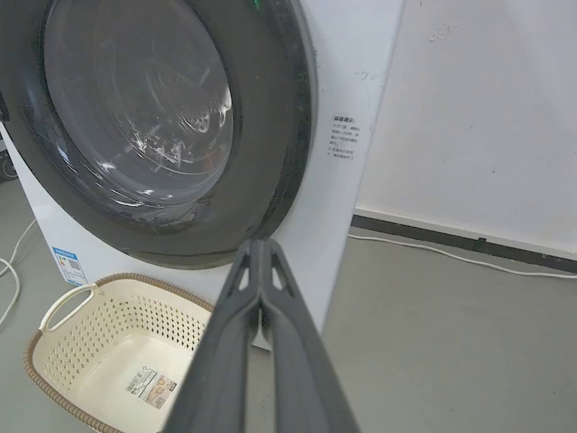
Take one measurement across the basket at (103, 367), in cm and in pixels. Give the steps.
Physical size ≈ 26.1 cm
Opposite edges: (80, 420), (145, 276)
Size in the image = √((145 - 80)² + (420 - 276)²) = 158 px
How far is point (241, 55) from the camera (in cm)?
32.0
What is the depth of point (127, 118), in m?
0.485
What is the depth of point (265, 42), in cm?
29.9
